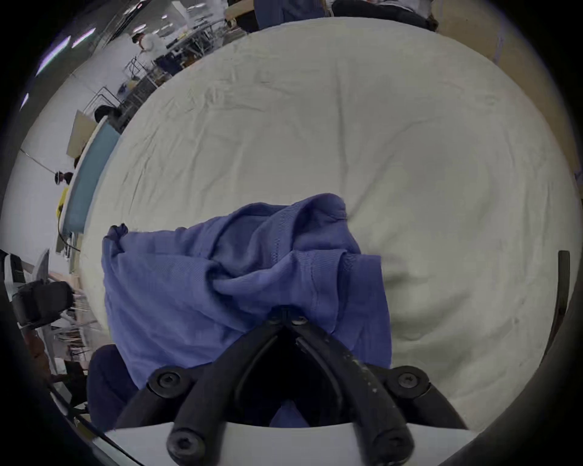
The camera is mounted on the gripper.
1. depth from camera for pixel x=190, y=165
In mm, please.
162 mm.
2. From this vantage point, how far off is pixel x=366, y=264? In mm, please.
81 mm.
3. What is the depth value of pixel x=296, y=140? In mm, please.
127 mm.
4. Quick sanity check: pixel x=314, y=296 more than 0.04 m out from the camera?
Yes.
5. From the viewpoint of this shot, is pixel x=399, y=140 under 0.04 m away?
No.
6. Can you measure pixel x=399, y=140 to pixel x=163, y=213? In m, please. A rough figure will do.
0.24 m.
